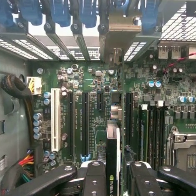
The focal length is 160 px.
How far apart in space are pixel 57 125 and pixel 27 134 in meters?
0.047

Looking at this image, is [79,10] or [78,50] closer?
[79,10]

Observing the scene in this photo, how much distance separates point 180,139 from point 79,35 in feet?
0.648

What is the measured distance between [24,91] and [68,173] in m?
0.126

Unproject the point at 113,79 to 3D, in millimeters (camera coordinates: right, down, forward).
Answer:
(22, -26, 234)

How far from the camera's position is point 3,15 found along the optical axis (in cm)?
11.4

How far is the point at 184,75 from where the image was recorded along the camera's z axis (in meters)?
0.230

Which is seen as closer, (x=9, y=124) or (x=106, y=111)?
(x=9, y=124)

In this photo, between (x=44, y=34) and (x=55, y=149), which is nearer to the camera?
(x=44, y=34)

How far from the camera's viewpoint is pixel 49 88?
236mm

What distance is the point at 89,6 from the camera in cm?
10.5

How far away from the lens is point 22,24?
124 millimetres

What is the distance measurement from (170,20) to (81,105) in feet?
0.496

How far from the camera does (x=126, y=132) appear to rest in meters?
0.232

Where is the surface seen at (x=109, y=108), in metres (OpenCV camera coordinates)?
(0.017, 0.016, 0.235)

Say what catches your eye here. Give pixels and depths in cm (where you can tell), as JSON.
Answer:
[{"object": "gpu", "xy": [113, 149]}, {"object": "motherboard", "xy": [94, 86], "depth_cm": 23.5}]

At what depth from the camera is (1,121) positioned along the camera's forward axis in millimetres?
177

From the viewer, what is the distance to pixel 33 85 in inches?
8.36
